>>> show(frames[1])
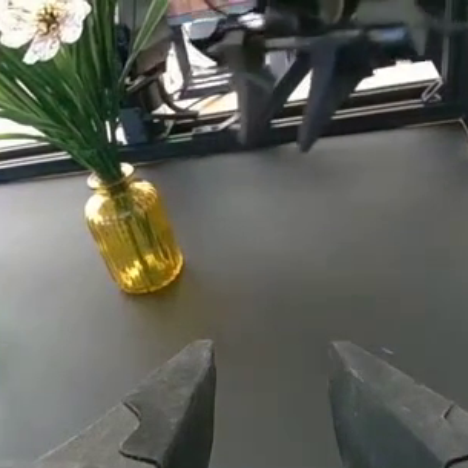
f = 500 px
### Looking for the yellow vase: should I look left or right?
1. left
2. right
1. left

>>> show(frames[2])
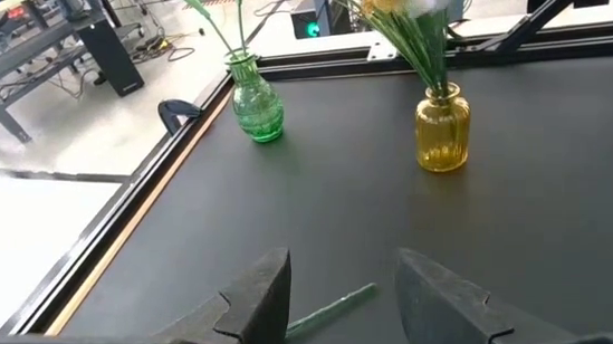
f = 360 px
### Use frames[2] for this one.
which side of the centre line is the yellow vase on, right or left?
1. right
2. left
1. right

